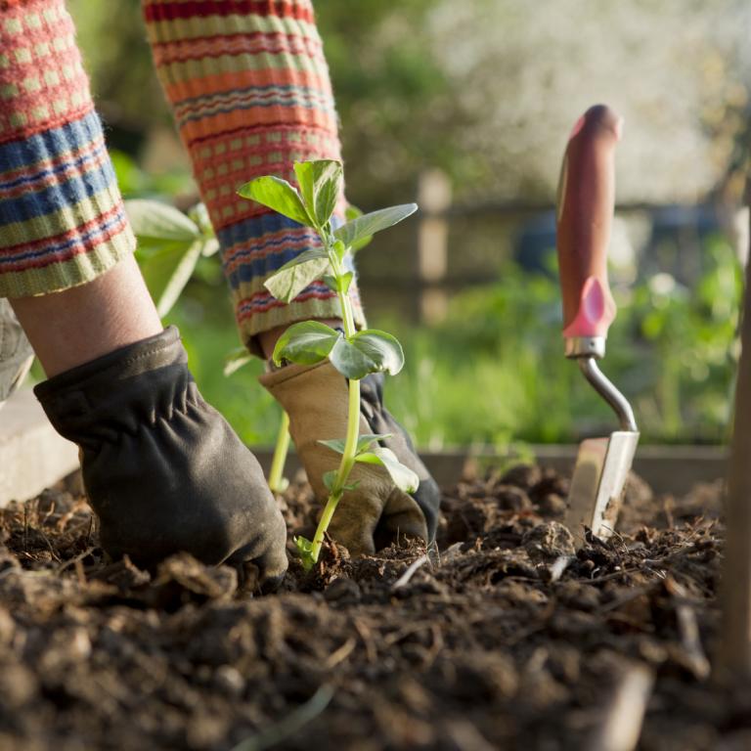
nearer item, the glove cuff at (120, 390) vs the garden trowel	the glove cuff
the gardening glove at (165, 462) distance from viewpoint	766 mm
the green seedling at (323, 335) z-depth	771 mm
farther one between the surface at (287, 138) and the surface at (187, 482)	the surface at (287, 138)
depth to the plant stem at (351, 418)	794 mm
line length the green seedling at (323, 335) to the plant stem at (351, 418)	53 mm
